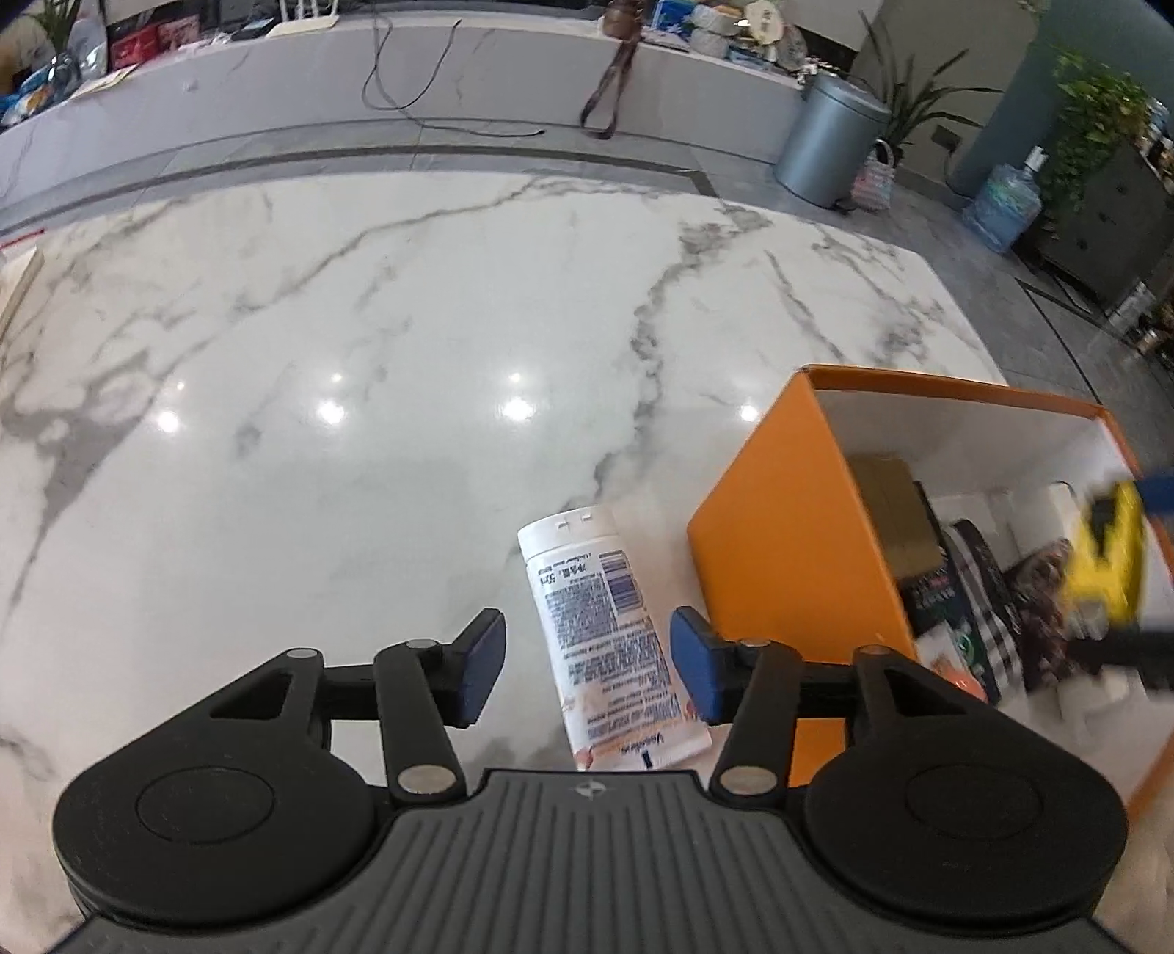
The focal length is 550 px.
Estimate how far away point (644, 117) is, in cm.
137.4
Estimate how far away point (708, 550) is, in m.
0.25
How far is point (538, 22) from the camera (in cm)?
114.4
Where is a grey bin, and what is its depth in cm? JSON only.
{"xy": [828, 144], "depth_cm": 127.6}
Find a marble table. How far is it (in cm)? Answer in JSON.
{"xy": [367, 329], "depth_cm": 29.6}
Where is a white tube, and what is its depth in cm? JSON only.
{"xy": [605, 630], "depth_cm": 21.4}
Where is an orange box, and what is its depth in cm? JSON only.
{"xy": [778, 512], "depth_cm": 18.9}
